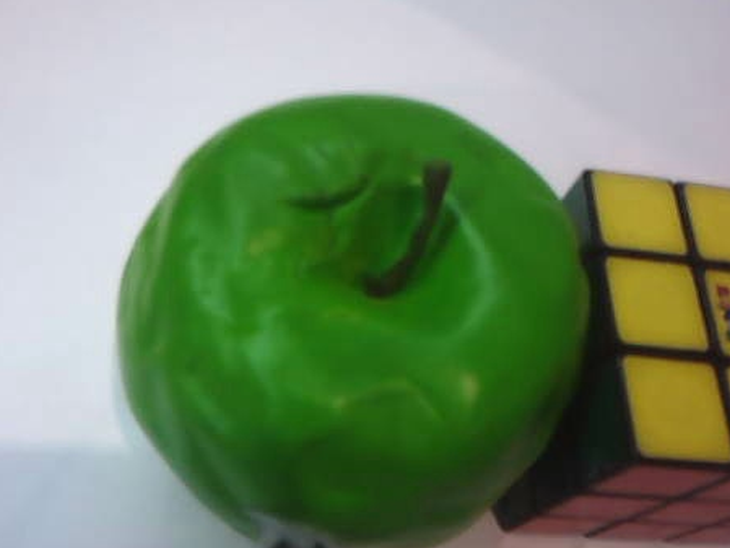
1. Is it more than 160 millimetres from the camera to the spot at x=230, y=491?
no
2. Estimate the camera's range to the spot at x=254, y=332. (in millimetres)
The depth is 101 millimetres.
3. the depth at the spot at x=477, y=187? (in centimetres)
It's roughly 11.5 centimetres from the lens.
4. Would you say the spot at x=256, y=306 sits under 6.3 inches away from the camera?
yes
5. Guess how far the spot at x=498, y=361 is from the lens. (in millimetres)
Roughly 105 millimetres from the viewpoint.
